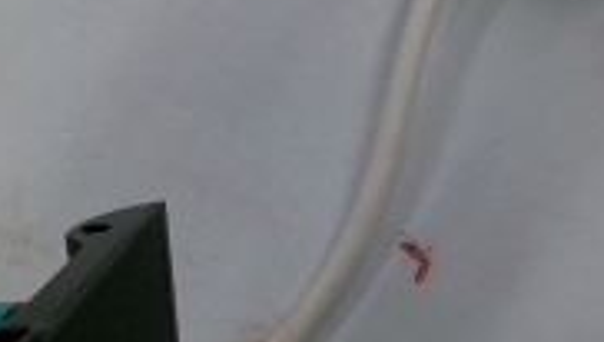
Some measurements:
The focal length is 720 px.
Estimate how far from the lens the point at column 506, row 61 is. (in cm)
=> It's about 18.6 cm away.
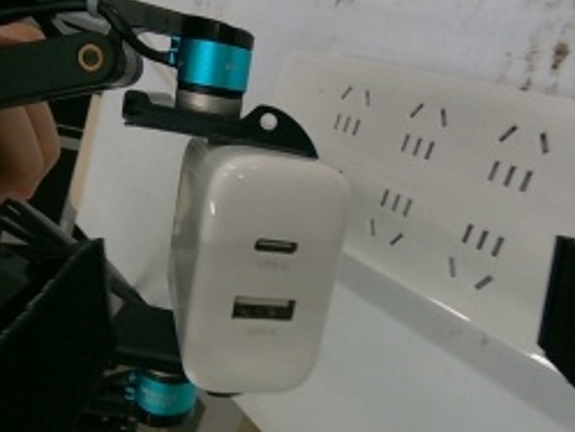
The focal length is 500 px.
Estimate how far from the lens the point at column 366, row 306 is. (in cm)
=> It's about 25.7 cm away.
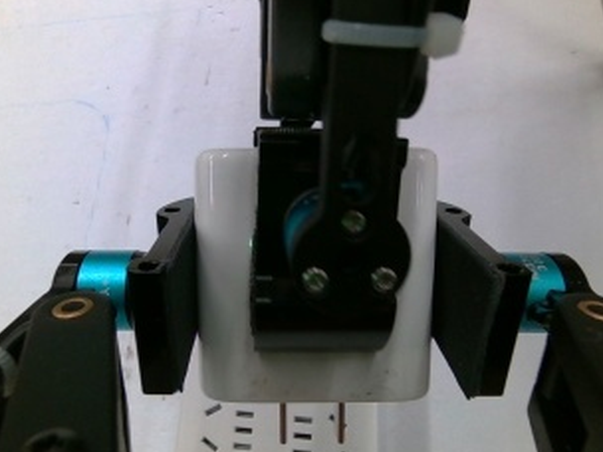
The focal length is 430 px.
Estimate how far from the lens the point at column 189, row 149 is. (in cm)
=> It's about 26.1 cm away.
